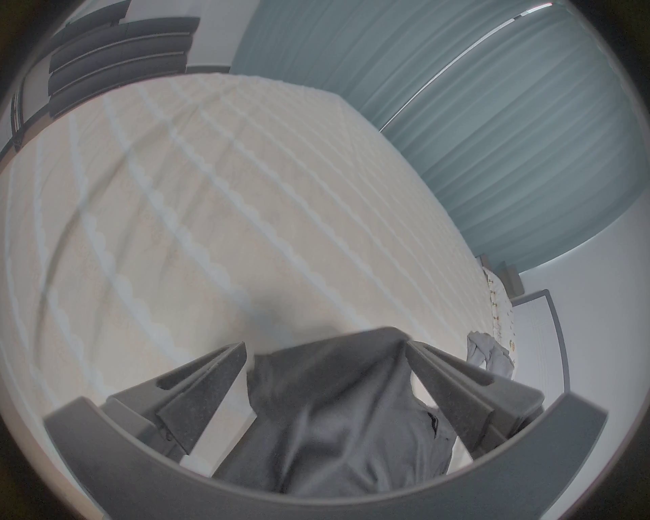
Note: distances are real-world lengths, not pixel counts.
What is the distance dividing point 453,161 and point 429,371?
1380mm

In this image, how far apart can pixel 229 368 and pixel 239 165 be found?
24.6 centimetres

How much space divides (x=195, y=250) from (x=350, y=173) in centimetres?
35.1

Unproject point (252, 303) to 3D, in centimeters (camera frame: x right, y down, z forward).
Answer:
(-7.0, 4.2, 16.1)

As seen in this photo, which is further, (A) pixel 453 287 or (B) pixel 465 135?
(B) pixel 465 135

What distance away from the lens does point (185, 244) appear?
0.472ft

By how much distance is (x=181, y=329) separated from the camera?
0.385ft

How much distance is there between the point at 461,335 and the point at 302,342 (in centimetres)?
50.0

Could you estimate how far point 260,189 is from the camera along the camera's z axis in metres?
0.22

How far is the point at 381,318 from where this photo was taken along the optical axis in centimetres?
24.6

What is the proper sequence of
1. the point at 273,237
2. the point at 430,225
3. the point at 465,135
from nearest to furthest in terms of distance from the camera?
the point at 273,237 → the point at 430,225 → the point at 465,135

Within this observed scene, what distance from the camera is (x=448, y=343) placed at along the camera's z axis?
1.115 feet

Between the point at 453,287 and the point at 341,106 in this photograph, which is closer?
the point at 453,287

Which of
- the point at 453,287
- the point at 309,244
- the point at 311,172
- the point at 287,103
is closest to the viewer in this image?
the point at 309,244

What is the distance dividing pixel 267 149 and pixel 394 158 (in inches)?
26.12

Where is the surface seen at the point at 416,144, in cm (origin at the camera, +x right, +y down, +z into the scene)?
(62.4, -78.0, 97.0)

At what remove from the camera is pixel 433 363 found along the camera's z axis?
0.06m

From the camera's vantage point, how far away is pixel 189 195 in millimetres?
161

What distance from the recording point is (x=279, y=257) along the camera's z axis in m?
0.20

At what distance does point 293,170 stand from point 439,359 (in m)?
0.30

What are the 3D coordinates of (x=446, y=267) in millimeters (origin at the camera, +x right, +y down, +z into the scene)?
(399, 26, 502)

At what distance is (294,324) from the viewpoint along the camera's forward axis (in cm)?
17.5

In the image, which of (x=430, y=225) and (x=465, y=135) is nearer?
(x=430, y=225)
